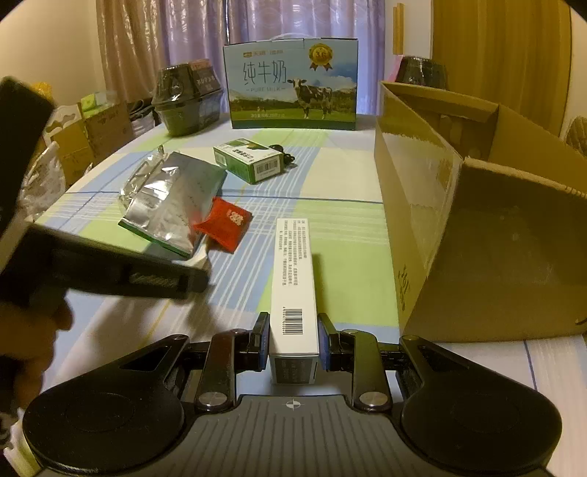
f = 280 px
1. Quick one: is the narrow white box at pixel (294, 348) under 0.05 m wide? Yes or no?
yes
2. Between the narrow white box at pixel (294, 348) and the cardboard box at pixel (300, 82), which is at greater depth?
the cardboard box
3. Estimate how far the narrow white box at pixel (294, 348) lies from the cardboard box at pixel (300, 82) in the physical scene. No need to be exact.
0.52 m
